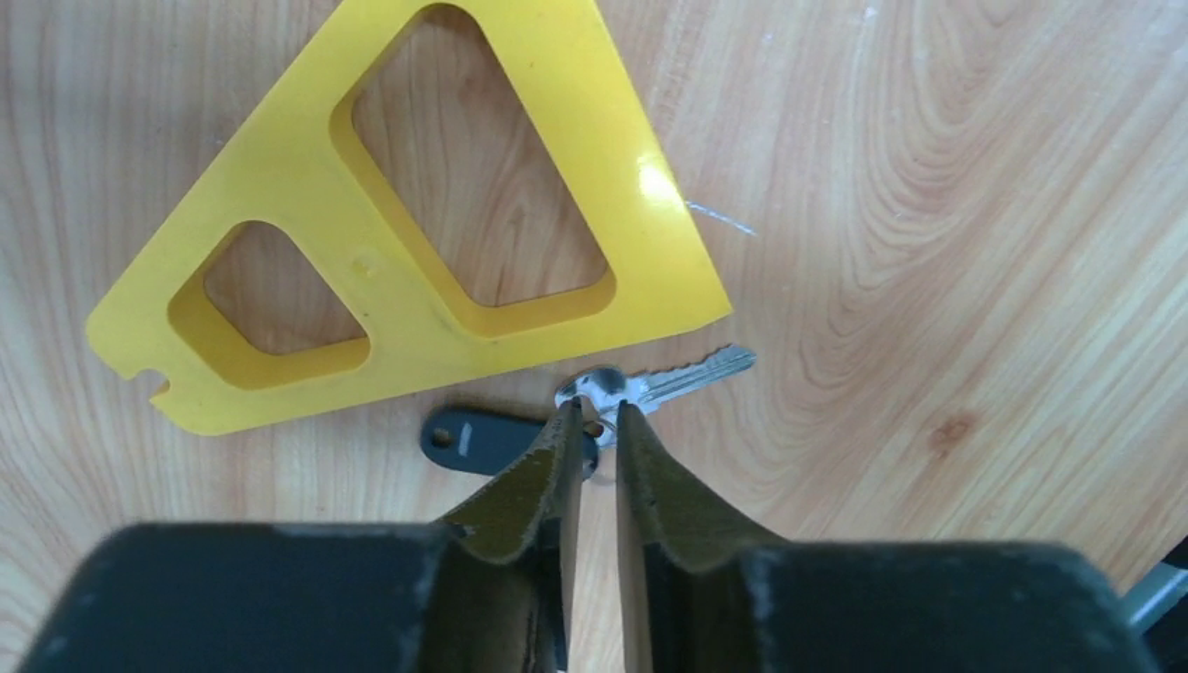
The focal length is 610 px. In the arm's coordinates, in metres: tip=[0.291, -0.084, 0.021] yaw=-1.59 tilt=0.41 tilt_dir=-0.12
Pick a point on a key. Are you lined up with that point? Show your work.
Key: pixel (645, 389)
Where the gripper would land: (597, 390)
Gap right in the picture ≈ 0.013 m
Gap up in the picture ≈ 0.000 m
Picture right, in the arm's axes = (cos(yaw), sin(yaw)) = (cos(-1.59), sin(-1.59)) = (-0.019, -1.000)
Picture up, in the arm's axes = (-sin(yaw), cos(yaw)) = (1.000, -0.019)
Move = gap right · picture right + gap up · picture up = 0.013 · (-0.019, -1.000) + 0.000 · (1.000, -0.019) = (0.000, -0.013) m
Target = tip + move = (0.291, -0.084) + (0.000, -0.013) = (0.291, -0.097) m
Distance to move = √(0.000² + (-0.013)²) = 0.013 m
Lined up (within 0.02 m)? 0.013 < 0.02, so yes
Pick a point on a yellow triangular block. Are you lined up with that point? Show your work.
Yellow triangular block: pixel (294, 178)
Where the gripper would land: (597, 390)
Gap right in the picture ≈ -0.058 m
Gap up in the picture ≈ 0.059 m
Picture right, in the arm's axes = (cos(yaw), sin(yaw)) = (cos(-1.59), sin(-1.59)) = (-0.019, -1.000)
Picture up, in the arm's axes = (-sin(yaw), cos(yaw)) = (1.000, -0.019)
Move = gap right · picture right + gap up · picture up = -0.058 · (-0.019, -1.000) + 0.059 · (1.000, -0.019) = (0.060, 0.057) m
Target = tip + move = (0.291, -0.084) + (0.060, 0.057) = (0.351, -0.027) m
Distance to move = √(0.060² + 0.057²) = 0.083 m
Lined up (within 0.02 m)? 0.083 ≥ 0.02, so no
